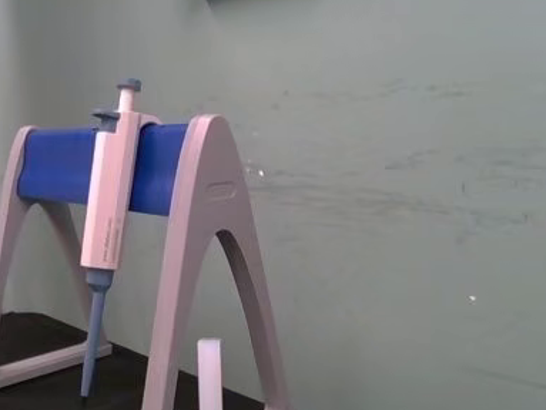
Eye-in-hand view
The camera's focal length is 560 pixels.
**Question:** Checking: how far is the point at column 489, row 77 from my camera right now?
**Answer:** 25.1 inches

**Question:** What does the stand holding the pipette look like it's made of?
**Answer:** Probably plastic

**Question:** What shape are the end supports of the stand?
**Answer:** Each one looks like an upside-down V with a rounded top.

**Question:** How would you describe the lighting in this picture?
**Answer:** Rather dim and flat

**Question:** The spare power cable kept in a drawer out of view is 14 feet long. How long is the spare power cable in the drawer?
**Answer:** 14 feet

